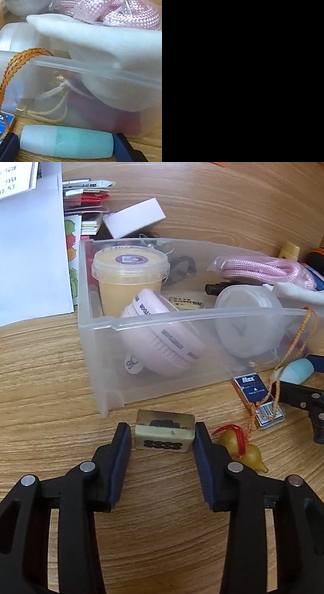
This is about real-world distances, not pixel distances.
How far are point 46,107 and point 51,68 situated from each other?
4.4 cm

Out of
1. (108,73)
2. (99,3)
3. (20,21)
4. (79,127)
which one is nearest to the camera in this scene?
(108,73)

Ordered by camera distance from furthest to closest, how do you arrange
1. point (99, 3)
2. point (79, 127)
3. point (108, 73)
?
point (79, 127) → point (99, 3) → point (108, 73)

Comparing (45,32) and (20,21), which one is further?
(20,21)

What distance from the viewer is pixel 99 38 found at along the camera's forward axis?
6.5 centimetres

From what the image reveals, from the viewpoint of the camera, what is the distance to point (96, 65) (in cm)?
6.9

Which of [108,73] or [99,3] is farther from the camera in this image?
[99,3]

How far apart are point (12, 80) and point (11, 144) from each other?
1.72 inches

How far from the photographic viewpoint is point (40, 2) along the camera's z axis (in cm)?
19.7

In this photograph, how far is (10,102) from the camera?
10.9cm

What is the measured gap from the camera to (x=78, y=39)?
70 millimetres

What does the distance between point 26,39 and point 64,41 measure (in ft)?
0.11

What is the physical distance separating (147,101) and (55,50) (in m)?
0.06

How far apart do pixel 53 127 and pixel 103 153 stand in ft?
0.14

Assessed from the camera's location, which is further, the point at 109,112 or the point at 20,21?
the point at 20,21

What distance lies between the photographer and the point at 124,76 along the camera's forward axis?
0.07m

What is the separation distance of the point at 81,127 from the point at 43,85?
2.29 inches

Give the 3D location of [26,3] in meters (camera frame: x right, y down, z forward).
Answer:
(-0.078, -0.120, 0.199)

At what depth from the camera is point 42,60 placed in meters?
0.07

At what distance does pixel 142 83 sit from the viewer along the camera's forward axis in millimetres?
67

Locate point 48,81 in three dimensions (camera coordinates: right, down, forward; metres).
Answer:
(-0.017, 0.000, 0.080)

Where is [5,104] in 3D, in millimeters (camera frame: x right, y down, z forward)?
(-62, 19, 114)

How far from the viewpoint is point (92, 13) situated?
89 mm
